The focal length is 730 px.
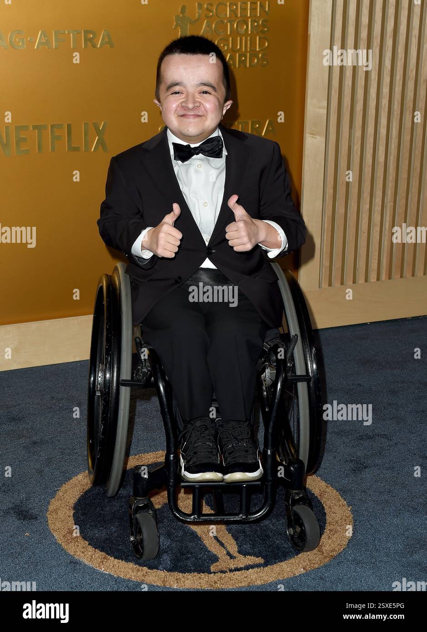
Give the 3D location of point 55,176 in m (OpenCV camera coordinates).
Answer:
(-0.60, -0.53, 2.78)

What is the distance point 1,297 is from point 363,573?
1.77 metres

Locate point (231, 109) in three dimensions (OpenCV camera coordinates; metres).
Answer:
(0.07, -0.84, 2.98)

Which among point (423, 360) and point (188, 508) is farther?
point (423, 360)

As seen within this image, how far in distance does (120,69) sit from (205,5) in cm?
43

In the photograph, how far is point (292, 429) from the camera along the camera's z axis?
86.9 inches

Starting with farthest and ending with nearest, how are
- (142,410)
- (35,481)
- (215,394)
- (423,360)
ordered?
(423,360) > (142,410) > (35,481) > (215,394)

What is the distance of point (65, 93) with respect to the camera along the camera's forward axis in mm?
2701

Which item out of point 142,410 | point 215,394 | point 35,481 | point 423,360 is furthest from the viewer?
point 423,360

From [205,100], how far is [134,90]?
1105 millimetres

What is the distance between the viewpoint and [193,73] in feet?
5.78

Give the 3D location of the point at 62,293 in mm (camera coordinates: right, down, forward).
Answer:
(-608, -92, 2924)

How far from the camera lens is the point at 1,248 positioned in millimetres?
2766

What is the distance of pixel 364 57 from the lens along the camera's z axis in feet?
10.1

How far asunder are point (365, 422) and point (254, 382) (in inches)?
33.2

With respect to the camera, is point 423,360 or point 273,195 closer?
point 273,195

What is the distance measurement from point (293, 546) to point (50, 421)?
1023 millimetres

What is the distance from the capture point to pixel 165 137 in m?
1.89

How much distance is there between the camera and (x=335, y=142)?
3.14 m

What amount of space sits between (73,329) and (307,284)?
1065mm

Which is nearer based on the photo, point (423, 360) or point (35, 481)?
point (35, 481)

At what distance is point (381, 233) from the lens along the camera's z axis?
3387 mm

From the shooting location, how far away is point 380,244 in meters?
3.40
